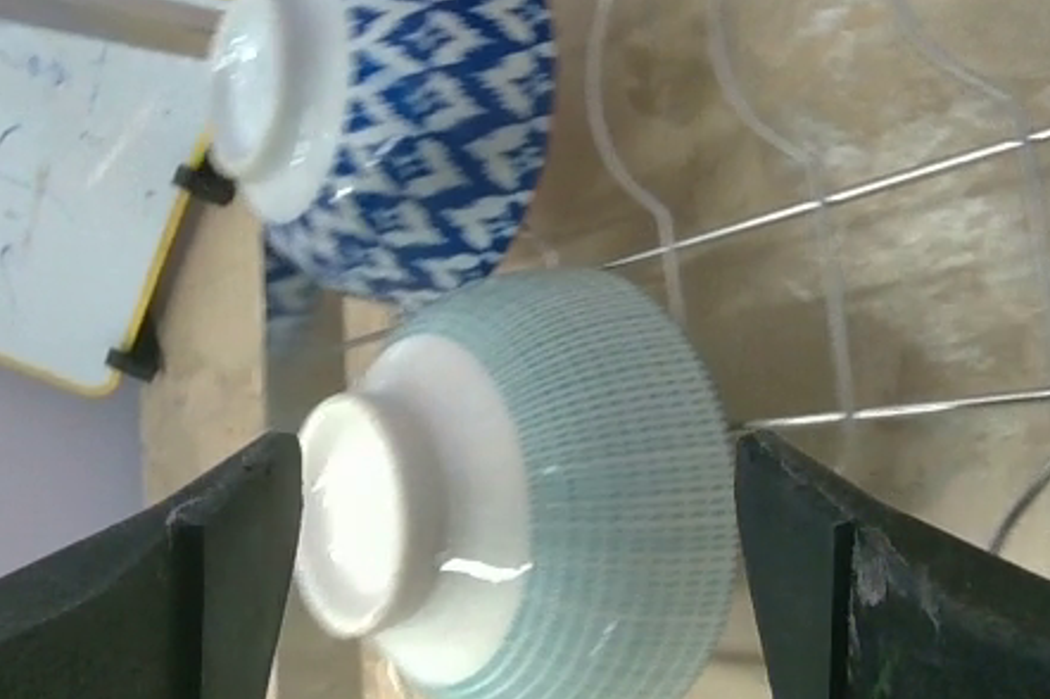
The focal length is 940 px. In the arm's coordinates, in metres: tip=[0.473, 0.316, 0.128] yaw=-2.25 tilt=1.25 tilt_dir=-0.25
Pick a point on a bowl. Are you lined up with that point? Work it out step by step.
Bowl: at (521, 507)
Spot straight below the gripper: (721, 460)
Gap right in the picture ≈ -0.022 m
Gap up in the picture ≈ -0.009 m
Picture right, in the arm's axes = (cos(yaw), sin(yaw)) = (cos(-2.25), sin(-2.25)) = (-0.628, -0.778)
Picture up, in the arm's axes = (-sin(yaw), cos(yaw)) = (0.778, -0.628)
Move = gap right × picture right + gap up × picture up = -0.022 × (-0.628, -0.778) + (-0.009) × (0.778, -0.628) = (0.007, 0.023) m
New position = tip + move = (0.473, 0.316) + (0.007, 0.023) = (0.480, 0.339) m
Distance to move = √(0.007² + 0.023²) = 0.024 m
Lined up (within 0.02 m)? 0.024 ≥ 0.02, so no
